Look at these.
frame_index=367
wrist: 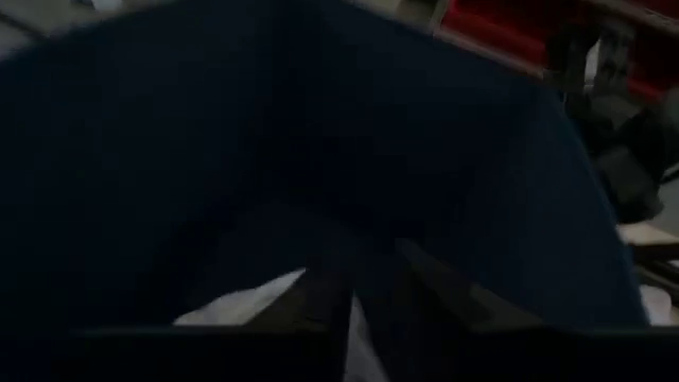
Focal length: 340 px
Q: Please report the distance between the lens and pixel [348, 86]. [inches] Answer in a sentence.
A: As far as I can tell, pixel [348, 86] is 13.1 inches from the camera.
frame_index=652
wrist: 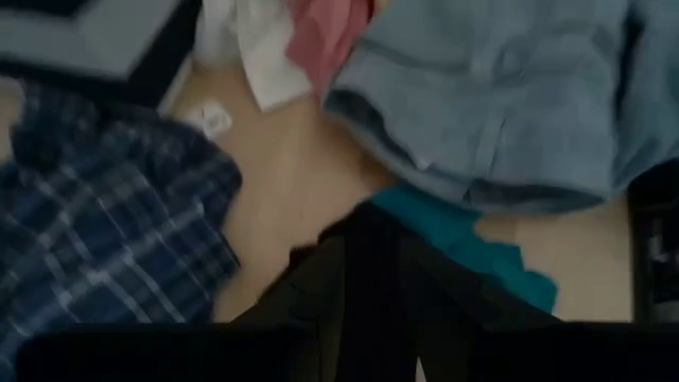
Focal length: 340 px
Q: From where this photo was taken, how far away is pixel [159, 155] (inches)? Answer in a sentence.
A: The camera sees pixel [159, 155] at a depth of 12.0 inches.
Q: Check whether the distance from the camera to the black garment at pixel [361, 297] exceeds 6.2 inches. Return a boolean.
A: True
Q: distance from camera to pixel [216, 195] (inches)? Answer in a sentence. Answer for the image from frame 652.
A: Pixel [216, 195] sits 12.3 inches from the camera.
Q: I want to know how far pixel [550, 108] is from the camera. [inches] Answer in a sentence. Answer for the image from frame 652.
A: The estimated depth of pixel [550, 108] from the camera is 9.2 inches.
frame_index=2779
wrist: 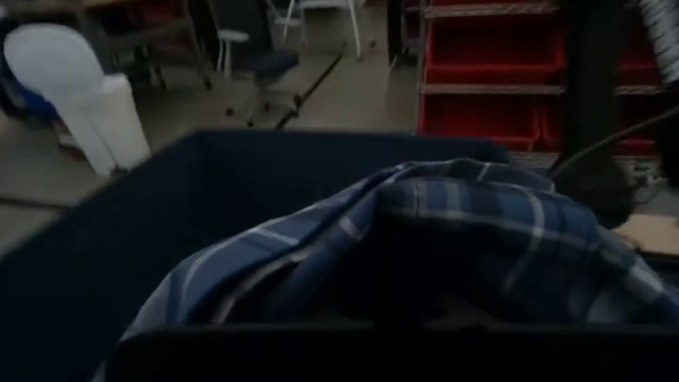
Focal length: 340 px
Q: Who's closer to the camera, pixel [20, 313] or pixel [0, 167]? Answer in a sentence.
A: The nearer to the camera, of pixel [20, 313] and pixel [0, 167], is pixel [20, 313].
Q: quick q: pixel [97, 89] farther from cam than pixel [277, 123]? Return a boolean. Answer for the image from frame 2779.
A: False
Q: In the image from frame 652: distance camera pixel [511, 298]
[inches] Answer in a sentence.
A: Along the camera's viewing axis, pixel [511, 298] is 2.7 inches out.
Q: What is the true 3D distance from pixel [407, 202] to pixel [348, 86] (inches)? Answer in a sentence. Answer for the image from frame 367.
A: The distance separating pixel [407, 202] and pixel [348, 86] is roughly 5.6 inches.
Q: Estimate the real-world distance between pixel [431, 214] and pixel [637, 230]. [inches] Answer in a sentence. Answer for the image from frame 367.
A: As the crow flies, pixel [431, 214] to pixel [637, 230] is 17.8 inches.
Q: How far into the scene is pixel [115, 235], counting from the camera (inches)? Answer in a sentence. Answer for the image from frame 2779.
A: The depth at pixel [115, 235] is 9.6 inches.
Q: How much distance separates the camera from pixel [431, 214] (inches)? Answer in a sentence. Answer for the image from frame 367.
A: Pixel [431, 214] lies at roughly 15.1 inches from the camera.
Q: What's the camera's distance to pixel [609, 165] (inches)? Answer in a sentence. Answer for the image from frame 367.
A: The estimated depth of pixel [609, 165] from the camera is 12.6 inches.
